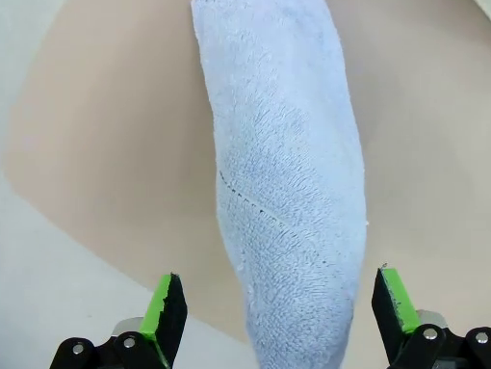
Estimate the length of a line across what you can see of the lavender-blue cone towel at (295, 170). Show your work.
Physical span ≈ 6.9 cm
Opposite edges: (217, 180), (362, 162)
Span in the image = √((362 − 217)² + (180 − 162)²) = 146 px
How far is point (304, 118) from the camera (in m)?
0.145
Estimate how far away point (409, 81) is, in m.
0.241
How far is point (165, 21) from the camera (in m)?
0.222
